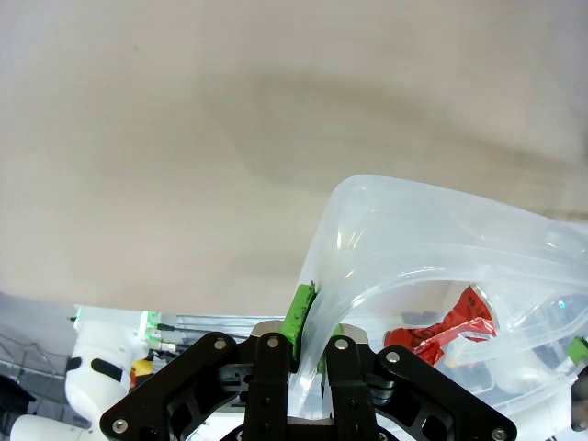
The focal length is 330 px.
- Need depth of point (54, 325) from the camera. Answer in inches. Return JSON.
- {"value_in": 68.9}
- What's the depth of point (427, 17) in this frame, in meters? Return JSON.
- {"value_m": 0.224}
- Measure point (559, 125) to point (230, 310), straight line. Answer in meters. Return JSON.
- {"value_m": 0.480}
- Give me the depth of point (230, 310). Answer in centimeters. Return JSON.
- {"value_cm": 43.0}
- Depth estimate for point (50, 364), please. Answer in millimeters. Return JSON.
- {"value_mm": 2066}
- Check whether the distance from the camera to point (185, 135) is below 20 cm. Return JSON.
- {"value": false}
